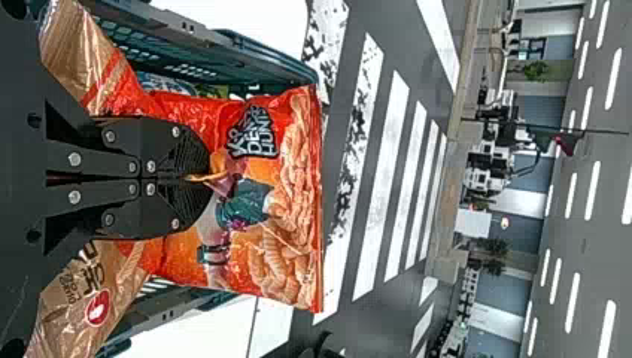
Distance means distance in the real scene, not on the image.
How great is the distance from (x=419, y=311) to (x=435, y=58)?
4.611m

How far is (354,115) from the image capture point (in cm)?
248.3

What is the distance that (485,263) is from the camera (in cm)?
1339.7

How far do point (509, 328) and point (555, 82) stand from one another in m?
9.988

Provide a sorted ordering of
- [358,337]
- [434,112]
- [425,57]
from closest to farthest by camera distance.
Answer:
[358,337] → [425,57] → [434,112]

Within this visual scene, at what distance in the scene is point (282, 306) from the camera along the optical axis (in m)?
2.061

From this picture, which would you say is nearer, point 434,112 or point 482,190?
point 434,112

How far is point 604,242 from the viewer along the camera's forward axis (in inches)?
216.38

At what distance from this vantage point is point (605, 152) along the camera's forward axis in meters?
6.308

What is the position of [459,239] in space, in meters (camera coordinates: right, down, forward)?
(3.963, 1.711, 8.889)

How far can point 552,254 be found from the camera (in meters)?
9.860

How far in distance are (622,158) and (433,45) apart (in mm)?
4136

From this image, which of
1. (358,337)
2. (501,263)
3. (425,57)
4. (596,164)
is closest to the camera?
(358,337)

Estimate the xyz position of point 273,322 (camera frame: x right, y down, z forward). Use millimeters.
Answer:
(-264, 900, 1992)

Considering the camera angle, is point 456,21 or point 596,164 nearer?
point 456,21

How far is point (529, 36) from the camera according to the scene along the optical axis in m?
13.155

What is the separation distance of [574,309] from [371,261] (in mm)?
5829

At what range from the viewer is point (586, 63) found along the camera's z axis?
962.0 cm

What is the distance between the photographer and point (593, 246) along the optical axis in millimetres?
5981

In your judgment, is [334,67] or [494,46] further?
[494,46]

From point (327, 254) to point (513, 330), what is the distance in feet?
46.512

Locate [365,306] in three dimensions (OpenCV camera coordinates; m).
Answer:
(0.527, 1.370, 3.419)

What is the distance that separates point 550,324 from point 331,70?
9575mm
